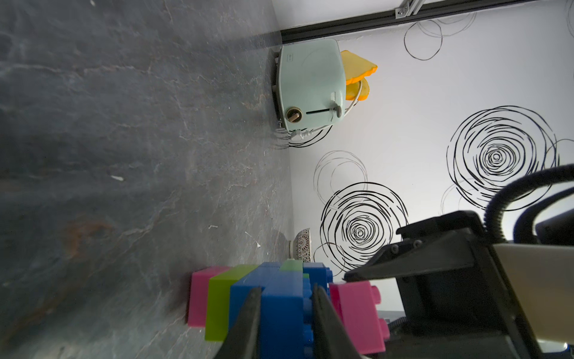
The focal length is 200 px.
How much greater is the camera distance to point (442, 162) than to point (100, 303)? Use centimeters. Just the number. 58.5
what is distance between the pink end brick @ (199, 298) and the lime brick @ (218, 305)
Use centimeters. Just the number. 2.5
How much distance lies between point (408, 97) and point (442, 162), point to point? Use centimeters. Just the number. 23.3
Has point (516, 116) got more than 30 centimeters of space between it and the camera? Yes
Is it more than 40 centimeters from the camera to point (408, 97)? Yes
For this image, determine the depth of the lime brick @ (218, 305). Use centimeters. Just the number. 11.9
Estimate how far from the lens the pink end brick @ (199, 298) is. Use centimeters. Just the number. 13.5
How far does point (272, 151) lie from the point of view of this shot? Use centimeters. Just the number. 43.0
